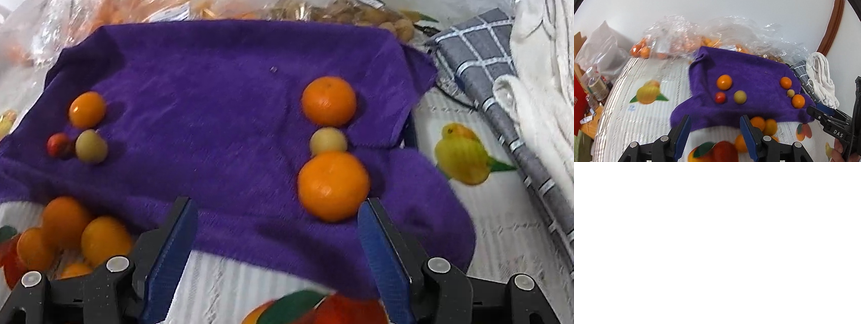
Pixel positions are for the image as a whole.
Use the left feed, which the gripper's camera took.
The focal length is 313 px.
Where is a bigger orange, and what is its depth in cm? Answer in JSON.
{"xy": [333, 184], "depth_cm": 16.9}
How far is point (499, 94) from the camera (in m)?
0.211
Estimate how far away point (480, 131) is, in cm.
23.0
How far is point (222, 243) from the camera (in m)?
0.165
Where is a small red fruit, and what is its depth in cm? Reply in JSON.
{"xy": [60, 145], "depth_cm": 21.9}
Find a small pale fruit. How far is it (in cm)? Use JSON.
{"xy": [328, 142], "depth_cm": 20.4}
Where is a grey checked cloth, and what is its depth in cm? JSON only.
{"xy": [538, 169], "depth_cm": 16.8}
